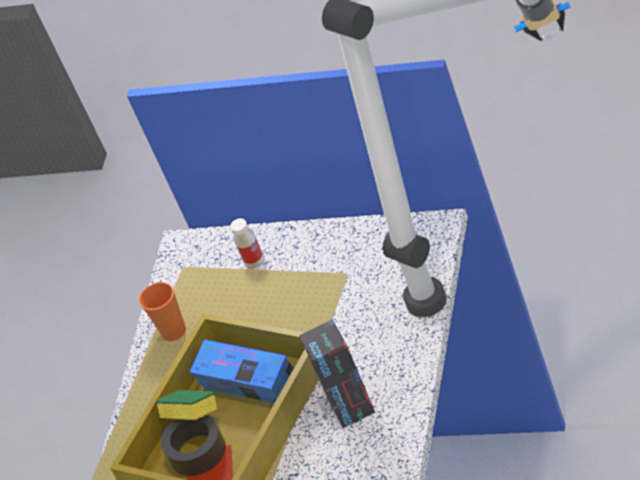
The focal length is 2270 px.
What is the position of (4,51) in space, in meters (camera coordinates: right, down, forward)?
(-0.824, -0.492, 5.923)

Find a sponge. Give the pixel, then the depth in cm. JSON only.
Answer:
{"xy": [186, 405], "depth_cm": 417.9}

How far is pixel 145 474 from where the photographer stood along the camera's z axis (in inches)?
162.63

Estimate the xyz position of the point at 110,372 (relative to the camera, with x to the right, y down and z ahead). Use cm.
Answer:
(-52.5, 33.2, 568.3)

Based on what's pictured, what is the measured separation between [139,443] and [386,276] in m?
0.588

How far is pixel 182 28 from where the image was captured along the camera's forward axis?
6537mm

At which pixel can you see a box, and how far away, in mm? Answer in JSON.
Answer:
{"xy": [337, 373], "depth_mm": 4076}

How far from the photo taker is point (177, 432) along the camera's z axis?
13.854 ft

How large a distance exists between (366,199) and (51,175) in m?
1.795

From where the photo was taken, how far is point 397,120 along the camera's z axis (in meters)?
4.485

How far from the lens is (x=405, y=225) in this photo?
415.5cm

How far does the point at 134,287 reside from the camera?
586.6cm

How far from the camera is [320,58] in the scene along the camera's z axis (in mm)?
6274

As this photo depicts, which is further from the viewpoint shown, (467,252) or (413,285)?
(467,252)

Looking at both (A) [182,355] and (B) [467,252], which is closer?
(A) [182,355]

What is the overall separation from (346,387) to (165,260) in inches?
25.96

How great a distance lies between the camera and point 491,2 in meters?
6.231

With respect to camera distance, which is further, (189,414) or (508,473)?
(508,473)

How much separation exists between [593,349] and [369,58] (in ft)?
5.206
